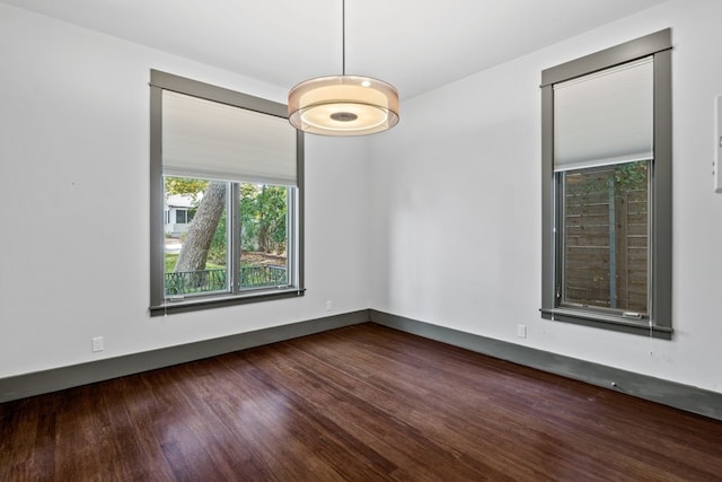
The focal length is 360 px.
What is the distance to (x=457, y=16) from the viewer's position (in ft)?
9.44

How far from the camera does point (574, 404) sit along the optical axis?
2705mm

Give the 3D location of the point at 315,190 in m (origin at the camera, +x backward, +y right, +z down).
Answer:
(-4.63, -0.60, -0.66)

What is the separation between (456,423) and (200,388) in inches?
81.4

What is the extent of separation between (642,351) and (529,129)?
216 centimetres

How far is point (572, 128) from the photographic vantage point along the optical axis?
3201 millimetres

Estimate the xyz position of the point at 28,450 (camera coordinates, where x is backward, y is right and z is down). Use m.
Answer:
(-2.13, -2.00, 1.26)

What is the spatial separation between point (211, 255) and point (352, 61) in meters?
2.58

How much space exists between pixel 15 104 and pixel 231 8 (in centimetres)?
184

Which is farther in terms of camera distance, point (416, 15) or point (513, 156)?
point (513, 156)

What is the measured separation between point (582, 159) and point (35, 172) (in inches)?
180

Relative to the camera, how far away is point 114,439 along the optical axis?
7.38 ft

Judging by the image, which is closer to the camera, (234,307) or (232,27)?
(232,27)

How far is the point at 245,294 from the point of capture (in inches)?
163

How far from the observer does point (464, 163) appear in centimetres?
404

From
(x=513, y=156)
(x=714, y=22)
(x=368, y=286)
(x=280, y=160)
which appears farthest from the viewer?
(x=368, y=286)

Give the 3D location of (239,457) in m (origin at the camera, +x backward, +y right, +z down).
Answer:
(-2.07, -0.71, 1.26)

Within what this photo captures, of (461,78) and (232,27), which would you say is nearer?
(232,27)

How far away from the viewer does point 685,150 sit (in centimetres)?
263

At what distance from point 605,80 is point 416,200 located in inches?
87.6

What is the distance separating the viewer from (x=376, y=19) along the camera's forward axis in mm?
2926

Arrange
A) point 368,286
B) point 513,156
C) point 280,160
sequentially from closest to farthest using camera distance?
point 513,156, point 280,160, point 368,286

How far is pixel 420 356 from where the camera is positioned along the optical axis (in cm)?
378
